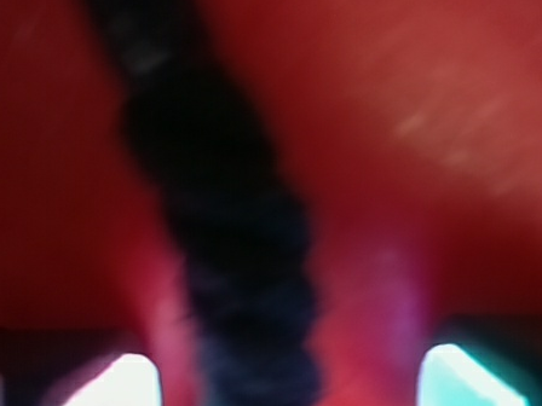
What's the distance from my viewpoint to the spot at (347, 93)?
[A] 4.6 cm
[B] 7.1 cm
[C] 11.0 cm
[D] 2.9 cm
[B] 7.1 cm
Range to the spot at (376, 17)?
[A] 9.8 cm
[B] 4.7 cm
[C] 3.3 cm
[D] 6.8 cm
[D] 6.8 cm
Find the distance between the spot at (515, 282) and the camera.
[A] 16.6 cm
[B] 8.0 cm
[B] 8.0 cm
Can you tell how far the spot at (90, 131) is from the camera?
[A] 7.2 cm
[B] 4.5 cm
[A] 7.2 cm
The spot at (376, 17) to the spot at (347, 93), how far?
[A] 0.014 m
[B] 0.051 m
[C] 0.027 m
[A] 0.014 m
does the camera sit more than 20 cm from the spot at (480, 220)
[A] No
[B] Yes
[A] No
